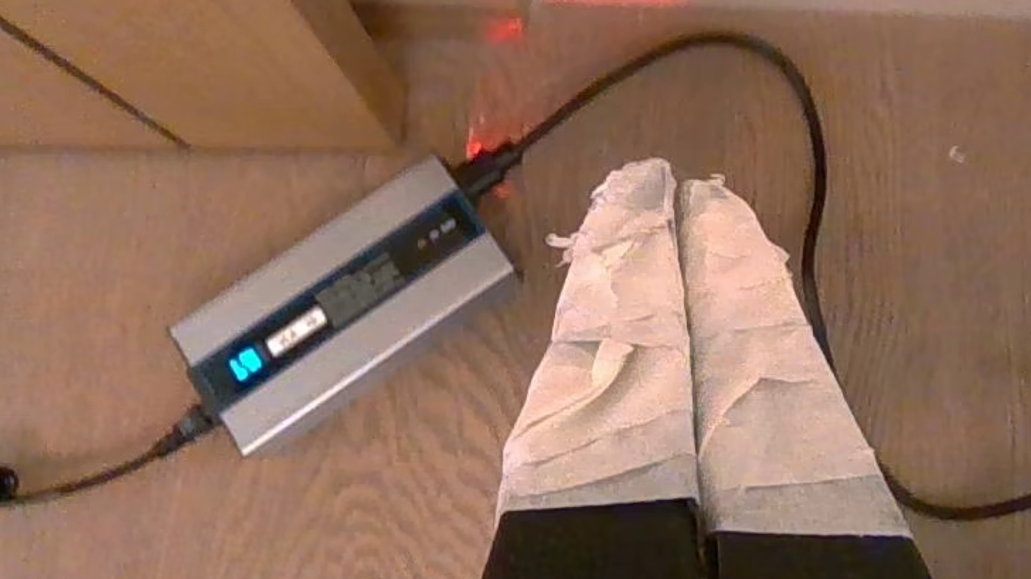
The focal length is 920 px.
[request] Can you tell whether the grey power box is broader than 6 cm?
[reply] Yes
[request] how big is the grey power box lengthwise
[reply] 21.1 cm
